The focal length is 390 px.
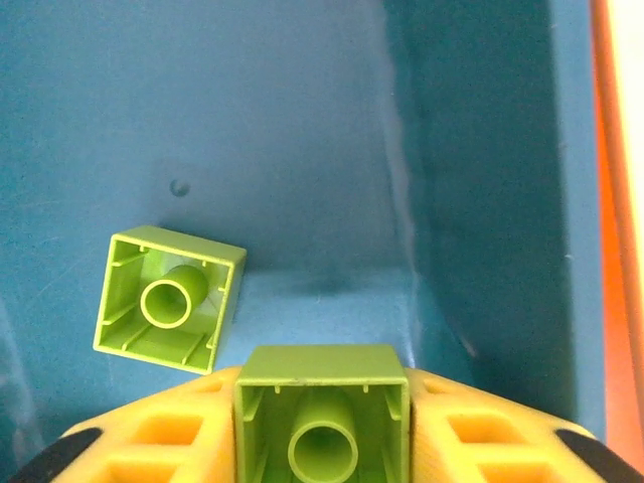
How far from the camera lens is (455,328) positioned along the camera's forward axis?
112 millimetres

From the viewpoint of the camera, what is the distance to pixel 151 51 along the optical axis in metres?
0.113

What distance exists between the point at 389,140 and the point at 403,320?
56 mm

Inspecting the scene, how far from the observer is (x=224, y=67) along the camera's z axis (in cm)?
11.5

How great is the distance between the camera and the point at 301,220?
0.121 meters

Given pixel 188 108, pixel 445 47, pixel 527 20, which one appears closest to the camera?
pixel 527 20

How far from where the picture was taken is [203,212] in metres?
0.121

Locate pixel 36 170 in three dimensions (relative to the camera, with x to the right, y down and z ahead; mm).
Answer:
(-87, -20, 118)

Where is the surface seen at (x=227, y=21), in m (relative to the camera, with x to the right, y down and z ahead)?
(-0.028, -0.062, 0.113)

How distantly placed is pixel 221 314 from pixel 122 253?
0.104 feet

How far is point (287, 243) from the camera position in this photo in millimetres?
122

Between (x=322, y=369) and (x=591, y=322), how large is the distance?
47 millimetres

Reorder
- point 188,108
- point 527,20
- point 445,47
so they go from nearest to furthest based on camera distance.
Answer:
point 527,20 → point 445,47 → point 188,108

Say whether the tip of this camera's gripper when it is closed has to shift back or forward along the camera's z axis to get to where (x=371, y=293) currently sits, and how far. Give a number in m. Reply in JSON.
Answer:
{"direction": "forward", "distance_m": 0.031}

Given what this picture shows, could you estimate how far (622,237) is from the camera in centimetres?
12.2

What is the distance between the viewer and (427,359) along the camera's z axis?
12.3cm

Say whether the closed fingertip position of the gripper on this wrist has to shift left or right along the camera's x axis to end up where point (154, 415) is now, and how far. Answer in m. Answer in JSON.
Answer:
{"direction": "left", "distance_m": 0.031}

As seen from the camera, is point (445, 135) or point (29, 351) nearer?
point (445, 135)

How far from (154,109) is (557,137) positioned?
106 mm

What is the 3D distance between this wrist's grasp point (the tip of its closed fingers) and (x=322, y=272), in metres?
0.039

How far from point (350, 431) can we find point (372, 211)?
2.57 inches

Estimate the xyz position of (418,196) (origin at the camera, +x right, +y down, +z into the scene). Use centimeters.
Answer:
(2.7, -1.2, 11.8)

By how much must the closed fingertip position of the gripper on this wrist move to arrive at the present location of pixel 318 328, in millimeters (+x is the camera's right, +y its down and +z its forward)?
(-3, -6, 33)

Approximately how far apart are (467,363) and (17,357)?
13.9 centimetres

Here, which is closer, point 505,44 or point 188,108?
point 505,44

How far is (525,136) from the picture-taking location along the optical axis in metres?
0.066

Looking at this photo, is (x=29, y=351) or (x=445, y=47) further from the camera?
(x=29, y=351)
